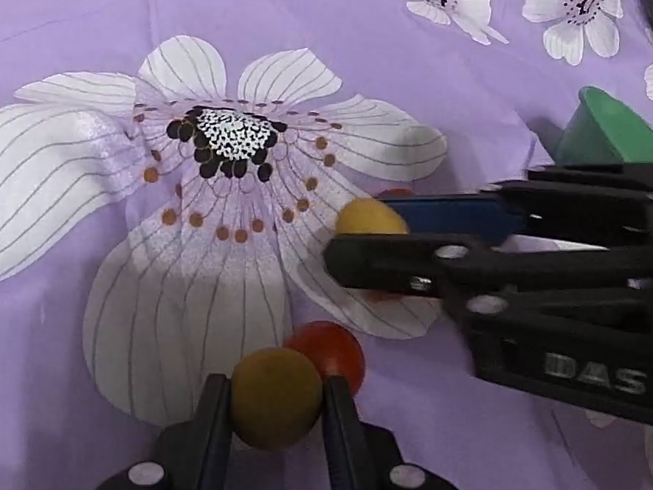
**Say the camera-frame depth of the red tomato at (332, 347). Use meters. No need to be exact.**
Approximately 0.14 m

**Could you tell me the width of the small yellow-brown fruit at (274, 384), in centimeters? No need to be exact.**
Approximately 2 cm

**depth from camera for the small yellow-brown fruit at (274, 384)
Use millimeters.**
Approximately 109 mm

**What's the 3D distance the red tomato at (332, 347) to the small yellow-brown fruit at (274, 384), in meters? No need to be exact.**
Approximately 0.04 m

